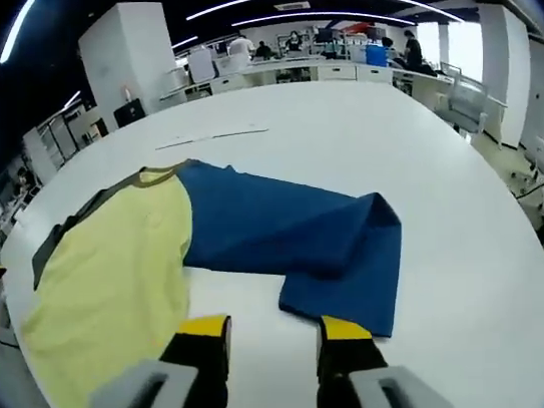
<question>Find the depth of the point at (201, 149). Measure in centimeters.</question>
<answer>39.7 centimeters</answer>
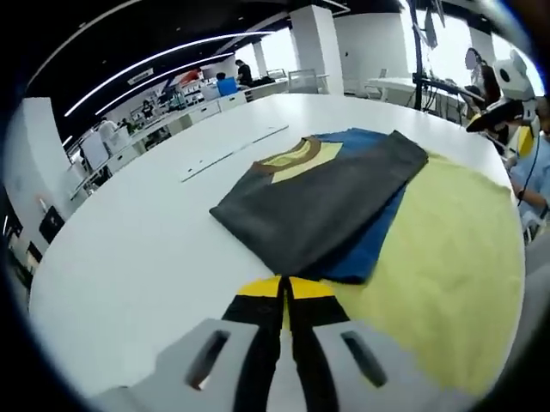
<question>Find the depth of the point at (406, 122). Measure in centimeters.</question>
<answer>38.0 centimeters</answer>
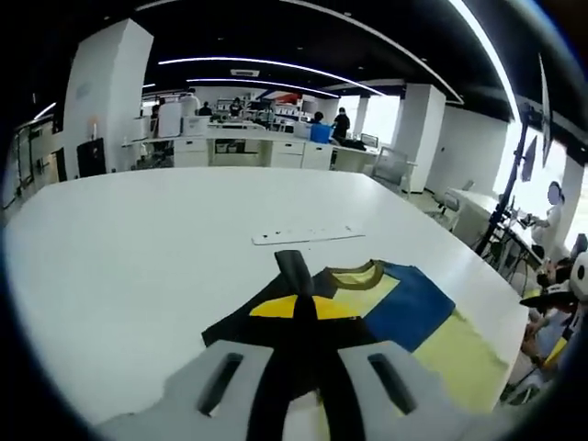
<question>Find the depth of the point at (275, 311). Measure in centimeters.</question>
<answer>9.2 centimeters</answer>
